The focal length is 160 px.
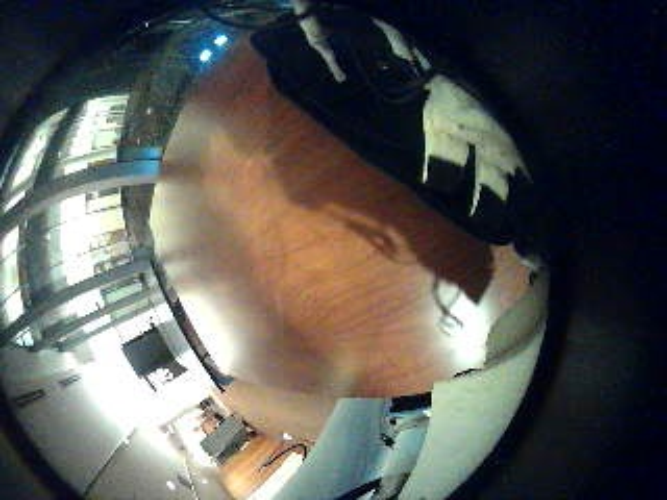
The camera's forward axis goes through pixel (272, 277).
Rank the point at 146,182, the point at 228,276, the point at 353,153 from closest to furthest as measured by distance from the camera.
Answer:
the point at 353,153
the point at 228,276
the point at 146,182

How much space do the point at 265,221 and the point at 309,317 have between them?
0.118m

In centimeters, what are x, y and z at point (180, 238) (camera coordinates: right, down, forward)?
(-20.4, -8.7, 31.4)

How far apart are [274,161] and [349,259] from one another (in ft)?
0.392

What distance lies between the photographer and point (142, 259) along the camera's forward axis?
1546 mm

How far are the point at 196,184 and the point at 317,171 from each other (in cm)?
20.3

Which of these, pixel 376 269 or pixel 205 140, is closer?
pixel 376 269

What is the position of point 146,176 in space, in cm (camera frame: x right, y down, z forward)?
(-66.0, -53.8, 58.6)

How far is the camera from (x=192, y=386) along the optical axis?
5.026m

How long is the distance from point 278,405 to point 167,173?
108.32 inches

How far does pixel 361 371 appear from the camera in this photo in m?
0.149

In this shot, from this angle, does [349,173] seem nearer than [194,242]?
Yes

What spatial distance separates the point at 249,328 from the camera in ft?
0.833

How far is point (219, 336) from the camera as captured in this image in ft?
1.136

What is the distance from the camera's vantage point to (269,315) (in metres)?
0.211

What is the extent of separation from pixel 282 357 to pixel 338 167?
25.0 centimetres

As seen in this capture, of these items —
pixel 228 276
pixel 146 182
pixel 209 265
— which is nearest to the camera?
pixel 228 276

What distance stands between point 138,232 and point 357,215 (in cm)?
259.7

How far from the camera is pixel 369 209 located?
102mm

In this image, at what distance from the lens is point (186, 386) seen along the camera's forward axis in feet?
15.868

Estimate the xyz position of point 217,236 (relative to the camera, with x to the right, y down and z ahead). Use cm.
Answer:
(-8.1, -6.2, 22.5)

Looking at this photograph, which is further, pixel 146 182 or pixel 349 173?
pixel 146 182

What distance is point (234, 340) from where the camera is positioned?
0.307m
